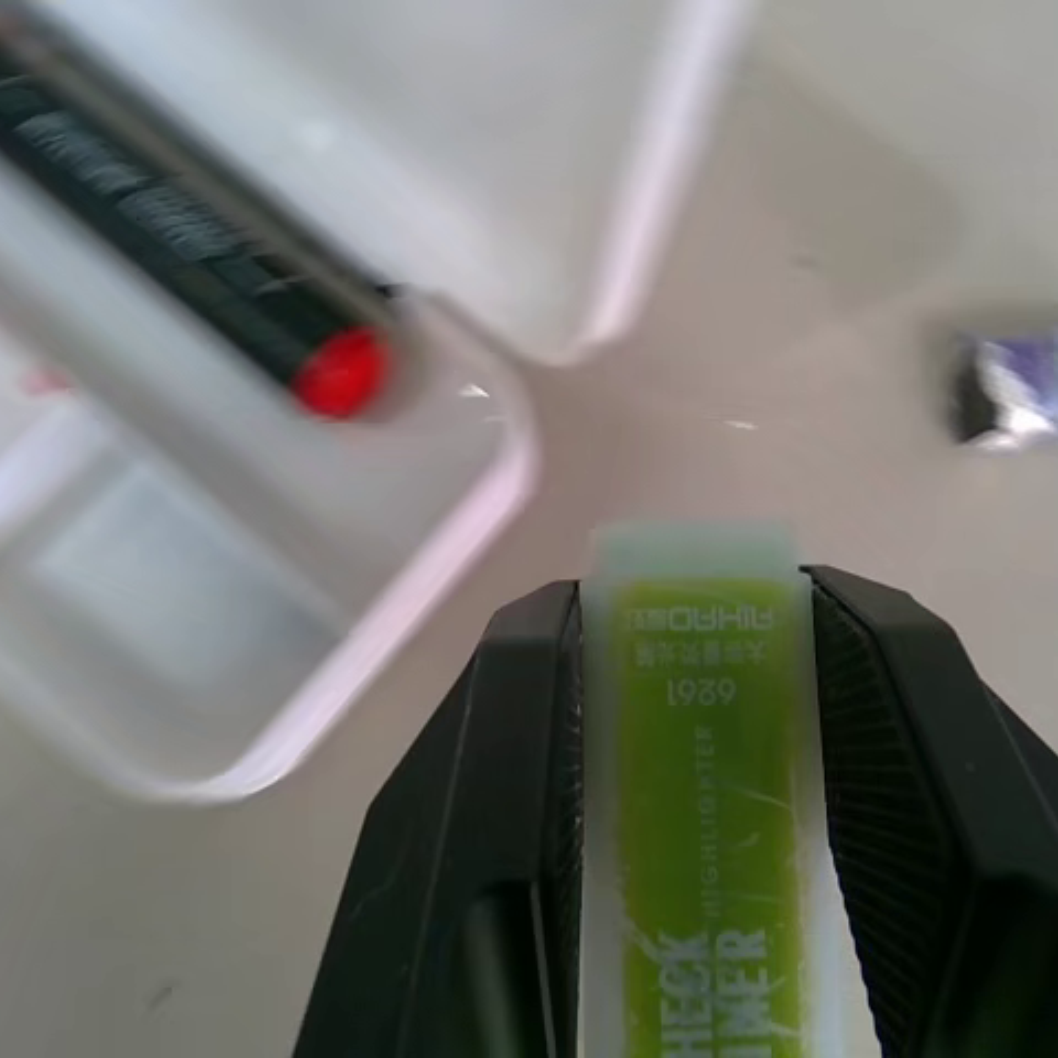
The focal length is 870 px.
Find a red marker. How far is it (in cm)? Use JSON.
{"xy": [294, 331], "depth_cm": 13.9}
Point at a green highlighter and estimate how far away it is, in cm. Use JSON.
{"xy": [710, 880], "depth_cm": 8.3}
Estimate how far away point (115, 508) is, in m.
0.143
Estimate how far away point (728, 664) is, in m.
0.088
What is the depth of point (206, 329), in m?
0.143
